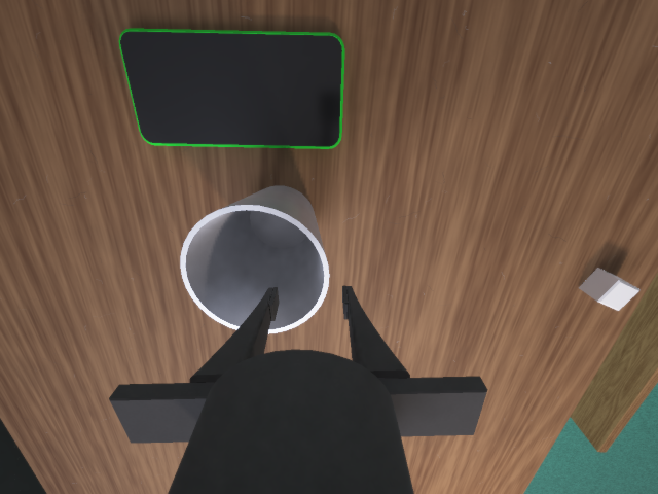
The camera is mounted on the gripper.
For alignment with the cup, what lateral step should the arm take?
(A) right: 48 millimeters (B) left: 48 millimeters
(B) left: 48 millimeters
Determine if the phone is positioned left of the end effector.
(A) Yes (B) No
(A) Yes
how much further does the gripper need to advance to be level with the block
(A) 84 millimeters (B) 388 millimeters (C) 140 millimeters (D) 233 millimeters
(A) 84 millimeters
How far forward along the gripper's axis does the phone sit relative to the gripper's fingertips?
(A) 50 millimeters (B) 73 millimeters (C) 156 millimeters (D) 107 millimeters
(D) 107 millimeters
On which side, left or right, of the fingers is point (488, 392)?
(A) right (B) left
(A) right
